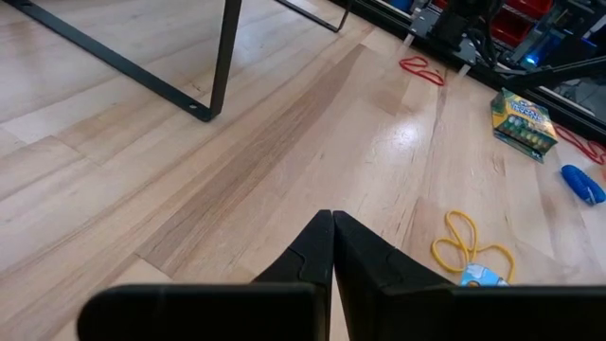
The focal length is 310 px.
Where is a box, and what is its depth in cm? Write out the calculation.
Position in the image: (523, 126)
Endpoints: (491, 106), (555, 142)
Size in pixels = sqrt((555 - 491)**2 + (142 - 106)**2) = 73 px
Real size ~ 9.6 cm
Distance from the camera = focal length * real size / size in pixels = 310 * 9.6 / 73 = 40.8 cm
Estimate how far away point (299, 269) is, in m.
0.065
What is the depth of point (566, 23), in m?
3.036
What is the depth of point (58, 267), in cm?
13.9
